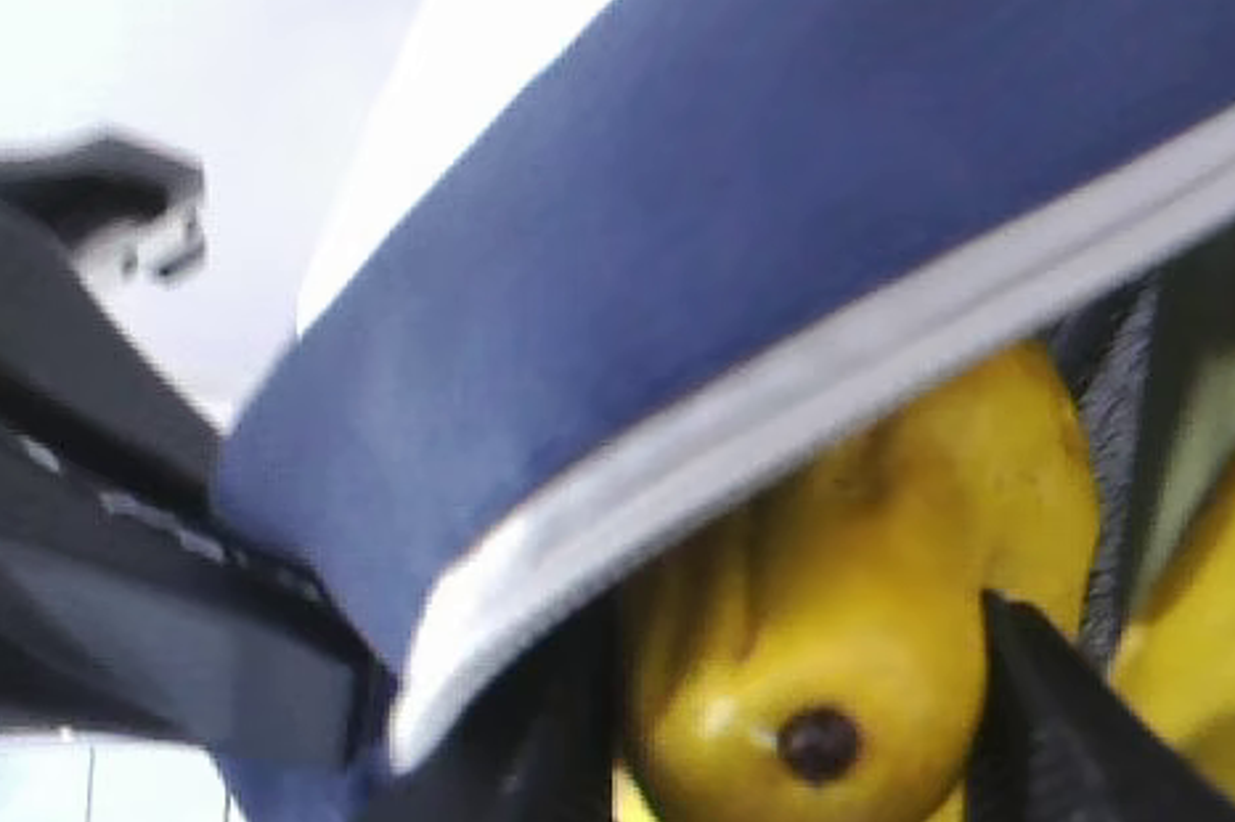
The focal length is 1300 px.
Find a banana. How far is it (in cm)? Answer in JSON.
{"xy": [806, 645], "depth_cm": 9.6}
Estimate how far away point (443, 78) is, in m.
0.578
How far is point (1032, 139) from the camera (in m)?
0.091
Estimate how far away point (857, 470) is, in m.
0.108
